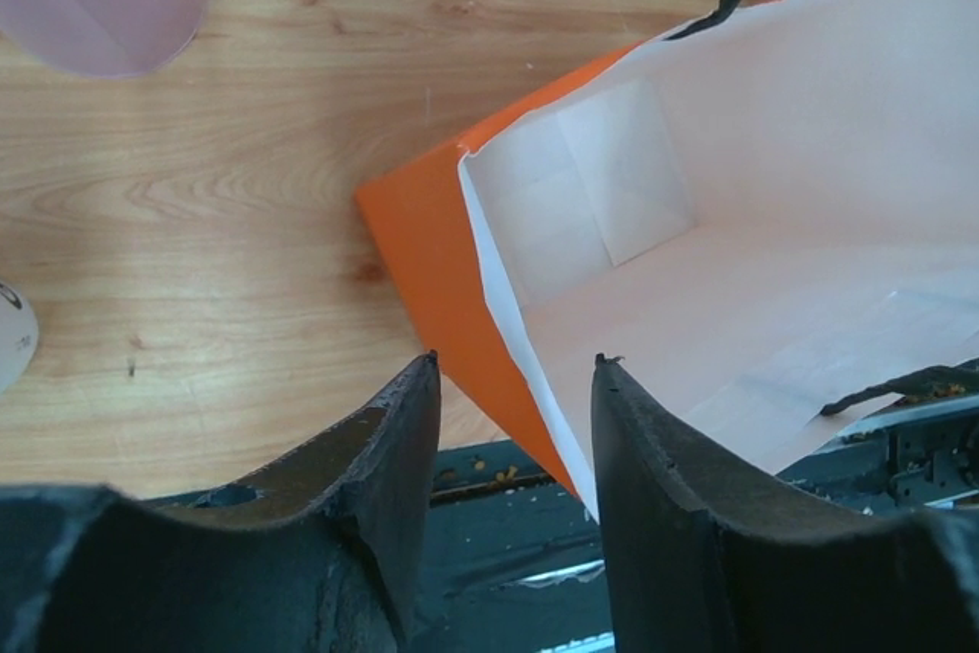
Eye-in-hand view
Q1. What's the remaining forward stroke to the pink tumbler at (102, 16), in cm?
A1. 16.2 cm.

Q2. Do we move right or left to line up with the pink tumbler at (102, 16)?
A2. Going by the photo, left.

